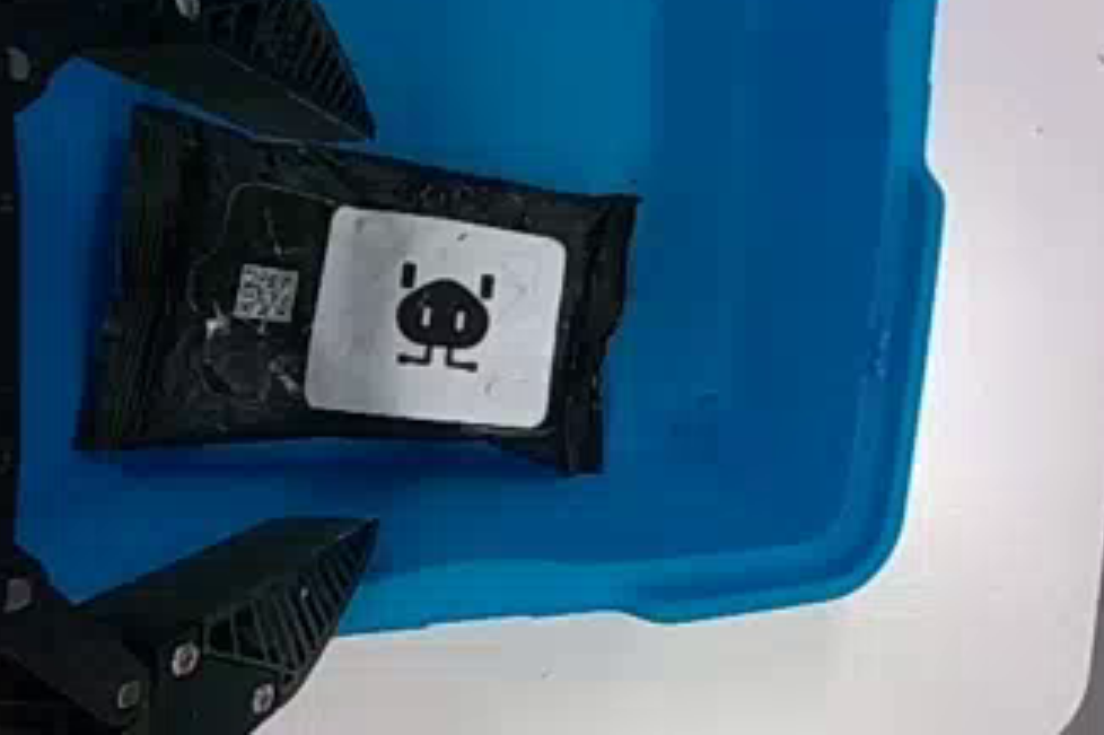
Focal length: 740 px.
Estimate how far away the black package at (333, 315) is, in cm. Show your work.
Physical span: about 13.0 cm
Opposite edges: (120, 278), (600, 362)
Span in pixels = sqrt((600 - 120)^2 + (362 - 278)^2) = 487 px
Depth = focal length * physical span / span in pixels = 740 * 13.0 / 487 = 19.8 cm
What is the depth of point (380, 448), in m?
0.21
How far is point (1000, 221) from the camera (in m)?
0.30
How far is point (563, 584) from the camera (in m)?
0.17
